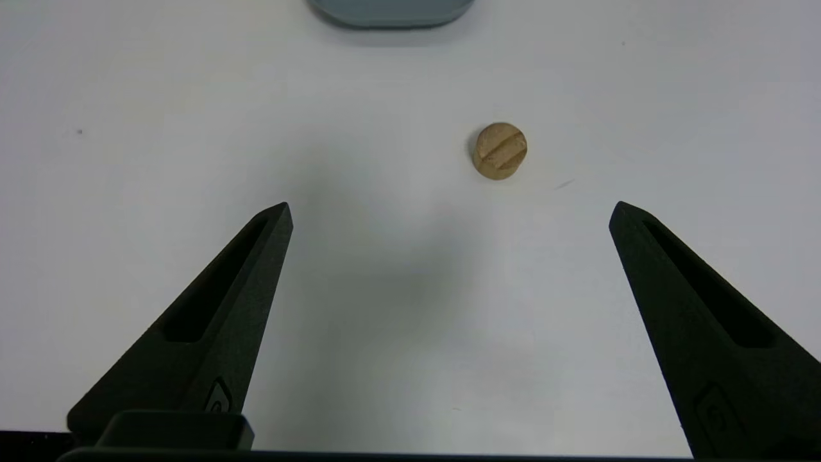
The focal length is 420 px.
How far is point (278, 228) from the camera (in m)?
0.11
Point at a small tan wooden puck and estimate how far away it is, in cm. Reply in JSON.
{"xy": [500, 153], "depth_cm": 25.5}
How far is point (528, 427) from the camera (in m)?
0.25
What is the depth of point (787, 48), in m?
0.29
